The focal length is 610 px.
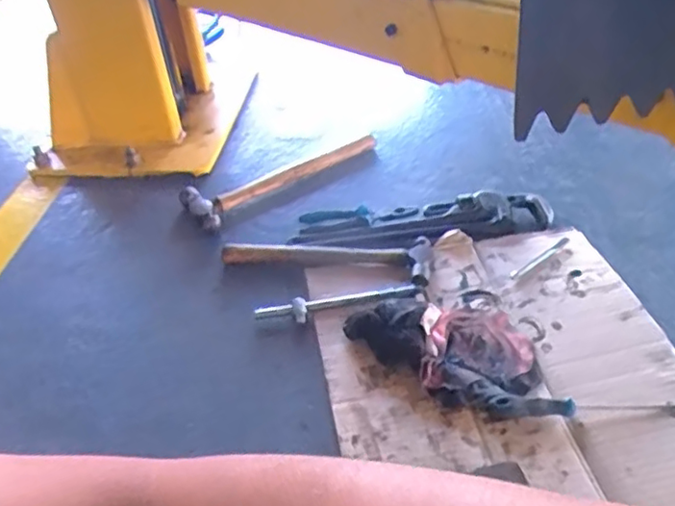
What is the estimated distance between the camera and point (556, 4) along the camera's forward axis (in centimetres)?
45.6

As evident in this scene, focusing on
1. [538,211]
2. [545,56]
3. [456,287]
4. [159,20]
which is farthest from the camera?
[159,20]

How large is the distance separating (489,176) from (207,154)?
23.06 inches

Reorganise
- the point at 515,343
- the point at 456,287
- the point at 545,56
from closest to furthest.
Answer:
the point at 545,56 < the point at 515,343 < the point at 456,287

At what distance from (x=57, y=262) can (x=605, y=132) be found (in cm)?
106.8

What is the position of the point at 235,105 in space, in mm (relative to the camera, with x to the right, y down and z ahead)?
(-247, -356, 1463)

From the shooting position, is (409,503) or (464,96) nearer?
(409,503)

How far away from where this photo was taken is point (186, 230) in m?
1.062

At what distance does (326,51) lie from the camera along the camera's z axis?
4.638 ft

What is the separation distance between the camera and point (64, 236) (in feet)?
3.637

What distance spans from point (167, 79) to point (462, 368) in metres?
0.987

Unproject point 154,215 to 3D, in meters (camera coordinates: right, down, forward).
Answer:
(-0.335, -0.068, 1.100)

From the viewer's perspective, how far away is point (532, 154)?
124.1 centimetres

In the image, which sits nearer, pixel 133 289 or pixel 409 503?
pixel 409 503

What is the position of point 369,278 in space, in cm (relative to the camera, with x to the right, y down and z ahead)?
(4.8, 3.9, 93.8)

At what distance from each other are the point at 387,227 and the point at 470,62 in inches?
15.14

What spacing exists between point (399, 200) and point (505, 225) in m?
0.190

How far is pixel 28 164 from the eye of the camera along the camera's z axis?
1287mm

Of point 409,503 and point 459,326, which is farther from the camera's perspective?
point 459,326

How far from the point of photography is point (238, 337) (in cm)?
89.0

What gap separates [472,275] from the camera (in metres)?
0.947

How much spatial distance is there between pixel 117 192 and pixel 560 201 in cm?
82.4

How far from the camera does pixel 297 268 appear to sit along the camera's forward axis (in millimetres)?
969
